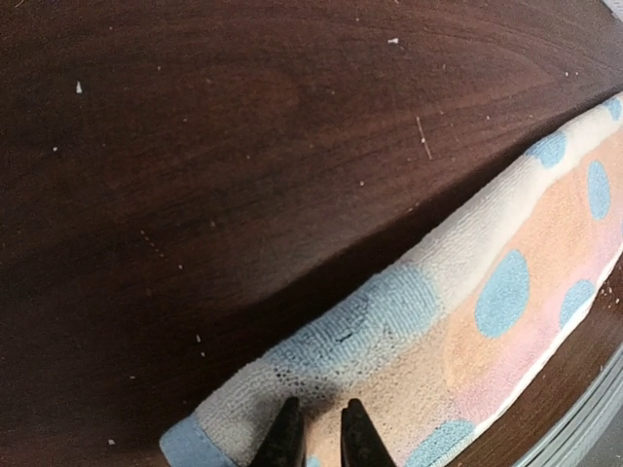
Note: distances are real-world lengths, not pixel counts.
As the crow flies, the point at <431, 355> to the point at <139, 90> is 0.144 metres.
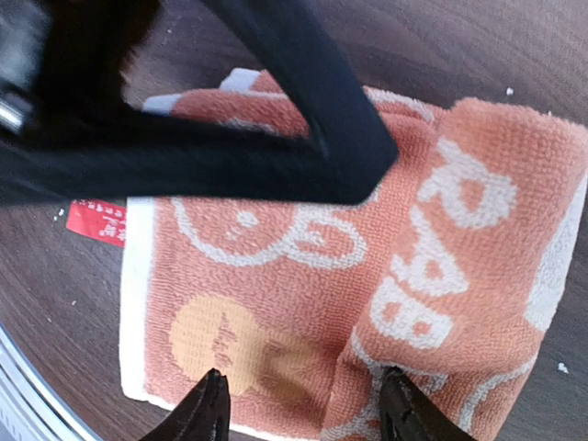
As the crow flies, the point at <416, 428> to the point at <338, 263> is 0.057 metres.
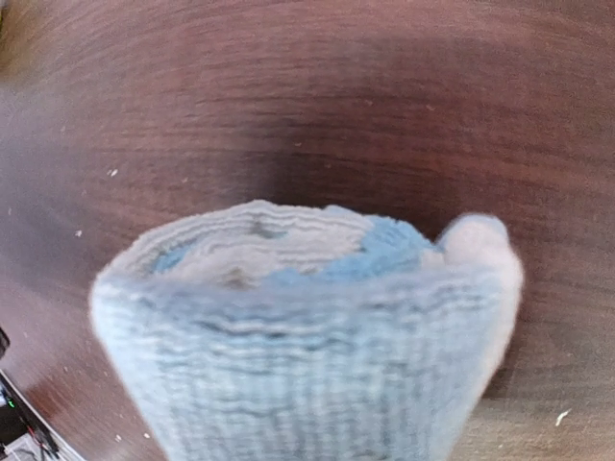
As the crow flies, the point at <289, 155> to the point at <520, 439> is 0.126 metres.
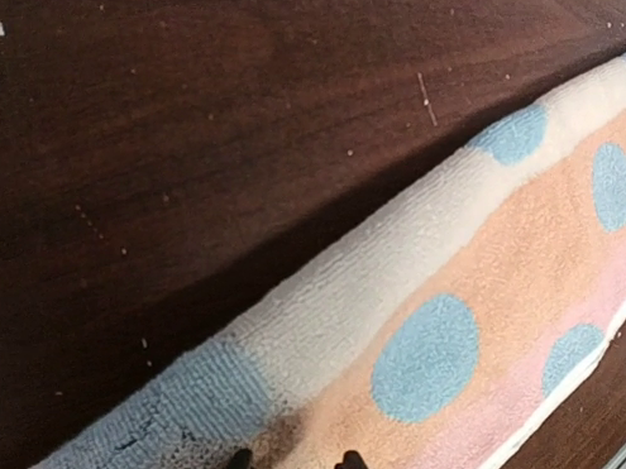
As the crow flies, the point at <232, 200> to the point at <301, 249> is 0.024 metres.
